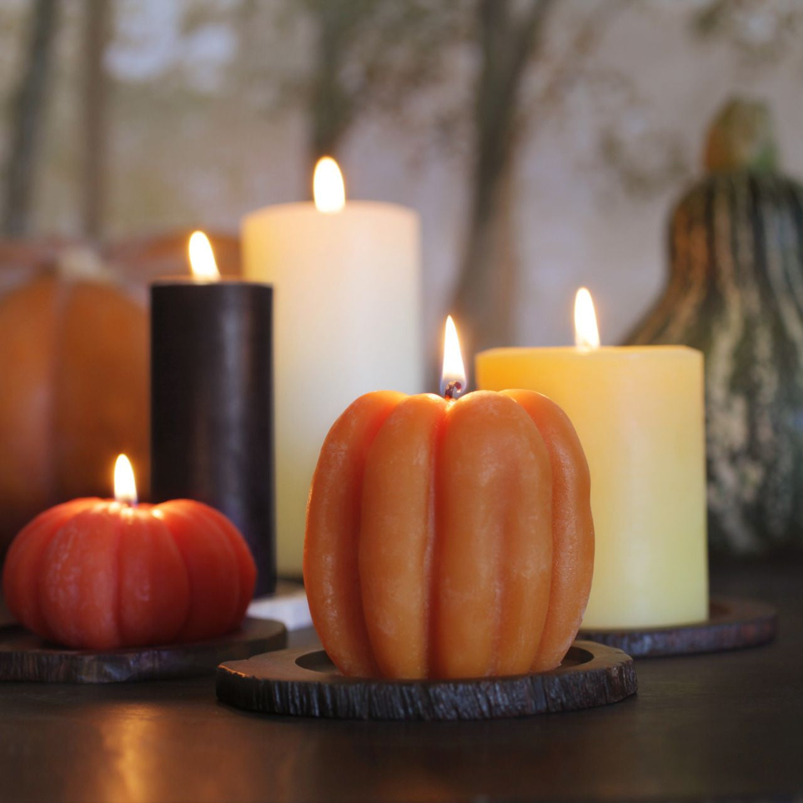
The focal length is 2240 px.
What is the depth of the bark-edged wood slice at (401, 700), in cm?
59.0
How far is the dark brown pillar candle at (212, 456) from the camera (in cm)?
77.2
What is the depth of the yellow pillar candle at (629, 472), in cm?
71.3
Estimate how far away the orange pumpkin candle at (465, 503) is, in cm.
59.9
